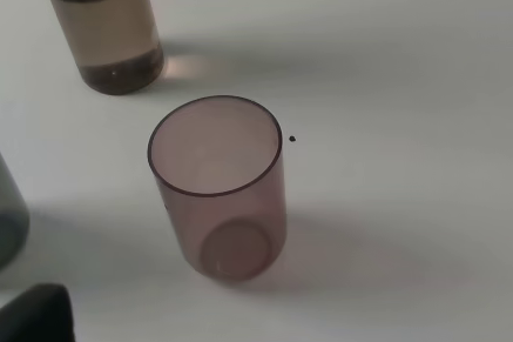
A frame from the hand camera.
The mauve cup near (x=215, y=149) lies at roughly 15.7 inches from the camera.
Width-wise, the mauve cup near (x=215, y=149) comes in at 2.5 inches.
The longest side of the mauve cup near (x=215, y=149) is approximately 4.1 inches.
